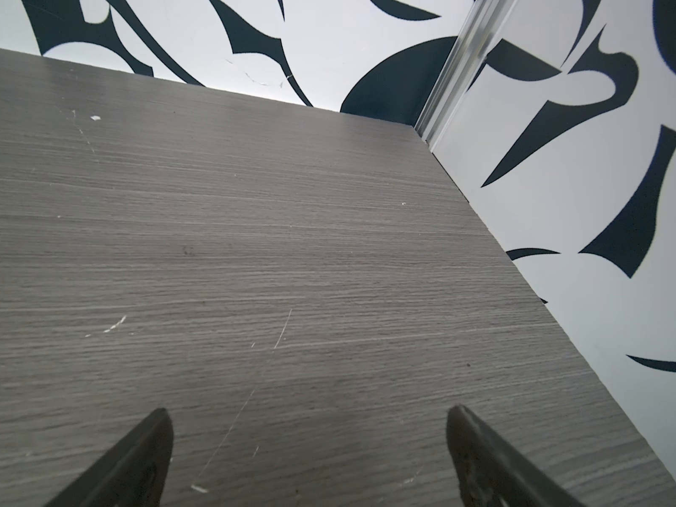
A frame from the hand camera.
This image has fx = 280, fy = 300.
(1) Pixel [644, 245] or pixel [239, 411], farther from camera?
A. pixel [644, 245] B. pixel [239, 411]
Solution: A. pixel [644, 245]
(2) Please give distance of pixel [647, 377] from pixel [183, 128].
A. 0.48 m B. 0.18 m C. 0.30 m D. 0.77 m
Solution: A. 0.48 m
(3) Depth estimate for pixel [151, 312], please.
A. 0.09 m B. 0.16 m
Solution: B. 0.16 m
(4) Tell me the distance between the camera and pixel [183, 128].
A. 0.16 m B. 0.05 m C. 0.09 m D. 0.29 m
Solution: D. 0.29 m
